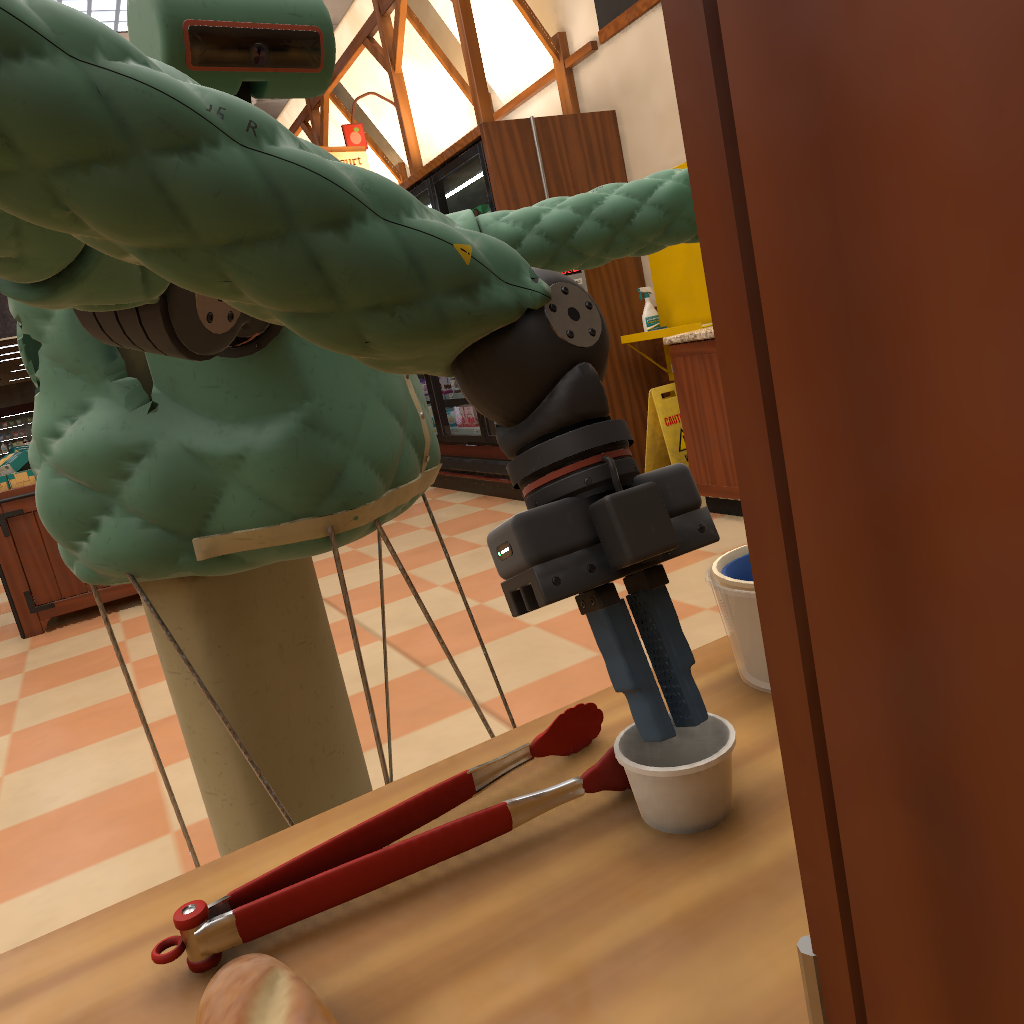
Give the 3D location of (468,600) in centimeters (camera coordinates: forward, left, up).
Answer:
(369.1, 18.8, -38.3)

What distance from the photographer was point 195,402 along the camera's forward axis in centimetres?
94.9

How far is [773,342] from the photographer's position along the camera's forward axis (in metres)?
0.174

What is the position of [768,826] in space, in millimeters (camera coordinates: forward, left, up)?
(426, -128, -157)

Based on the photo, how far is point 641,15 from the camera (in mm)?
4540

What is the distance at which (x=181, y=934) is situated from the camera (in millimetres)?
406

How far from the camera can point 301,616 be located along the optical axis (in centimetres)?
119.5

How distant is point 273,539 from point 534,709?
5.469 feet

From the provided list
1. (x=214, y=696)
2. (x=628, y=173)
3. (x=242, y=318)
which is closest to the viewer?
(x=242, y=318)

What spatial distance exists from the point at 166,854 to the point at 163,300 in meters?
1.815

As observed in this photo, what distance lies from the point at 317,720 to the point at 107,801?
5.494 ft

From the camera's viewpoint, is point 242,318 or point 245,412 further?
point 245,412

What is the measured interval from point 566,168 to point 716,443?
1941mm

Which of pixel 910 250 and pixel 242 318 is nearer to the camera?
pixel 910 250

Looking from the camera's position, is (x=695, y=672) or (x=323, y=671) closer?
(x=695, y=672)

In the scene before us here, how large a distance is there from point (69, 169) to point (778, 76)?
29.3 cm

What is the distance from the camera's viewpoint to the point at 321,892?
0.423 m

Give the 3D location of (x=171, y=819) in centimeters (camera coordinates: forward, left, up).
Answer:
(229.9, 91.8, -82.9)

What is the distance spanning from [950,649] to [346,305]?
31.0 cm

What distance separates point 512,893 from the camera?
417mm

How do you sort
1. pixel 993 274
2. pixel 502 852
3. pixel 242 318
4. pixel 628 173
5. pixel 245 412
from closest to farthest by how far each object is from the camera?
1. pixel 993 274
2. pixel 502 852
3. pixel 242 318
4. pixel 245 412
5. pixel 628 173

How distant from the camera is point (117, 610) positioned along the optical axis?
4.964 metres

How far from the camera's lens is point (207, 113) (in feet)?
1.158
